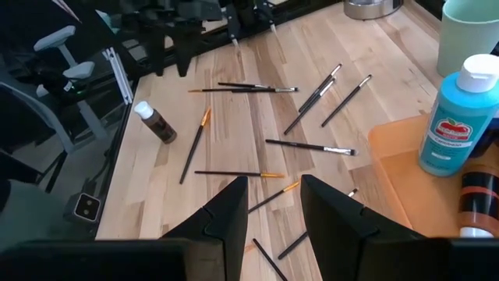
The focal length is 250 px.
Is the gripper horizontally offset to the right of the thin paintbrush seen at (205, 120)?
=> Yes.
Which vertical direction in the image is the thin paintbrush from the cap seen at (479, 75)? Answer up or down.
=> Down.
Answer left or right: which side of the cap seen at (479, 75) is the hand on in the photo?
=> Left.
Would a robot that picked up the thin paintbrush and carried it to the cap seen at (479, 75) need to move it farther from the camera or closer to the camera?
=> Closer.
